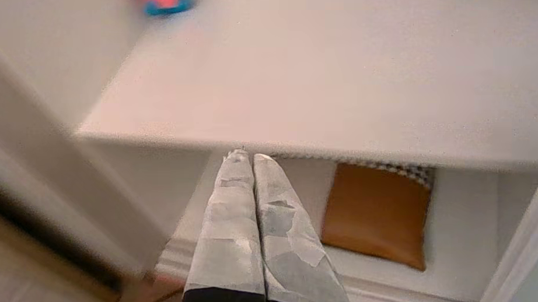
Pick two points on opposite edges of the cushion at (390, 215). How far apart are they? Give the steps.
Actual span ≈ 20.4 cm
Opposite edges: (326, 210), (425, 219)
Apparent span = sqrt((425 - 326)^2 + (219 - 210)^2) = 99 px
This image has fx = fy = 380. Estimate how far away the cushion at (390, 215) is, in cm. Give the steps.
Distance = focal length * actual span / apparent span = 380 * 20.4 / 99 = 78.3 cm
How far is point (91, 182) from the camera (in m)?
0.818
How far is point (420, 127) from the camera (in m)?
0.462
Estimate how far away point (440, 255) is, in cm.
81.7
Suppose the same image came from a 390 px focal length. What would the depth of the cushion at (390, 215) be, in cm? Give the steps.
Distance = focal length * actual span / apparent span = 390 * 20.4 / 99 = 80.4 cm
